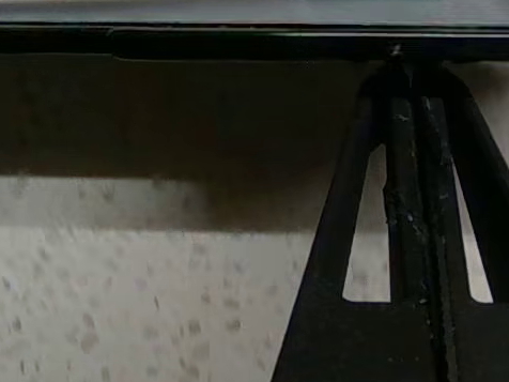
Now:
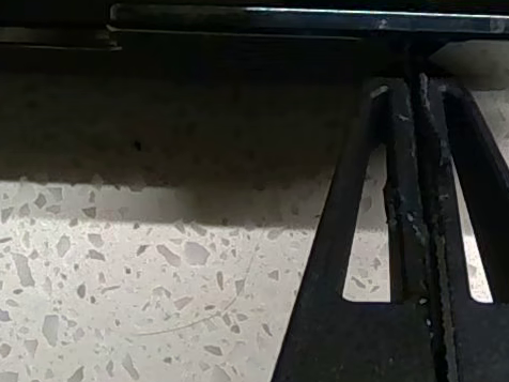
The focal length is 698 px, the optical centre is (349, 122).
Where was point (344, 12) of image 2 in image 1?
moved
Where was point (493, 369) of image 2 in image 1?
on the gripper
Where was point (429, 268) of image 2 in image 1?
on the gripper
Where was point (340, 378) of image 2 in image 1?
on the gripper
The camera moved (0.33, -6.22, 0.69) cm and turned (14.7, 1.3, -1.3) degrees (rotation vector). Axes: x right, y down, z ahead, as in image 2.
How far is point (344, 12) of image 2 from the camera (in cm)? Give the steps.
Same point in image 1: it moved, so can't triangulate
Depth ≈ 11.2 cm
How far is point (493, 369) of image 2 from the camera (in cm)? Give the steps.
Same point in image 1: it moves with the camera, so can't triangulate
Depth ≈ 7.6 cm
